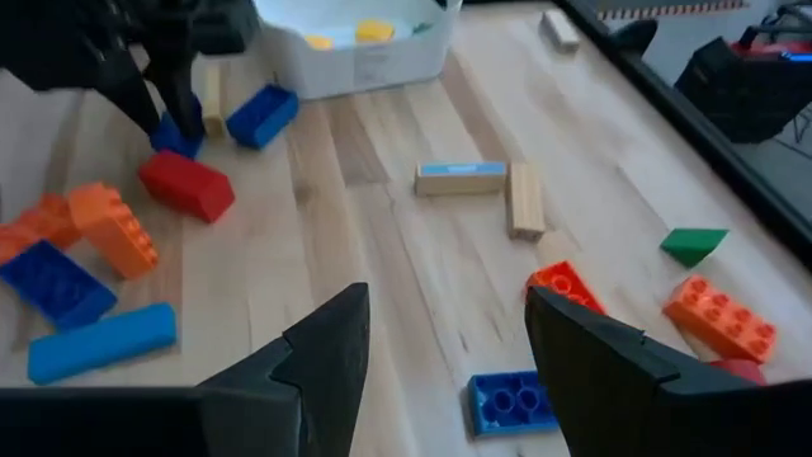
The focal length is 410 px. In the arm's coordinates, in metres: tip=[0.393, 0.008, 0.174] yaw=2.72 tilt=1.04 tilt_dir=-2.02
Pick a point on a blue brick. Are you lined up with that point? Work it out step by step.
Blue brick: pixel (511, 410)
Spot straight below the gripper: (414, 445)
Gap right in the picture ≈ 0.056 m
Gap up in the picture ≈ 0.016 m
Picture right, in the arm's axes = (cos(yaw), sin(yaw)) = (cos(2.72), sin(2.72)) = (-0.912, 0.409)
Picture up, in the arm's axes = (-sin(yaw), cos(yaw)) = (-0.409, -0.912)
Move = gap right × picture right + gap up × picture up = 0.056 × (-0.912, 0.409) + 0.016 × (-0.409, -0.912) = (-0.058, 0.008) m
Goal = tip + move = (0.393, 0.008) + (-0.058, 0.008) = (0.335, 0.016) m
Length of the move = √((-0.058)² + 0.008²) = 0.059 m
Lined up (within 0.02 m)? 0.059 ≥ 0.02, so no
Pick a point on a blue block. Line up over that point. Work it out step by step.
Blue block: pixel (136, 331)
Spot straight below the gripper: (414, 445)
Gap right in the picture ≈ -0.175 m
Gap up in the picture ≈ 0.056 m
Picture right, in the arm's axes = (cos(yaw), sin(yaw)) = (cos(2.72), sin(2.72)) = (-0.912, 0.409)
Picture up, in the arm's axes = (-sin(yaw), cos(yaw)) = (-0.409, -0.912)
Move = gap right × picture right + gap up × picture up = -0.175 × (-0.912, 0.409) + 0.056 × (-0.409, -0.912) = (0.137, -0.123) m
Goal = tip + move = (0.393, 0.008) + (0.137, -0.123) = (0.530, -0.115) m
Length of the move = √(0.137² + (-0.123)²) = 0.184 m
Lined up before the move (within 0.02 m)? 0.184 ≥ 0.02, so no
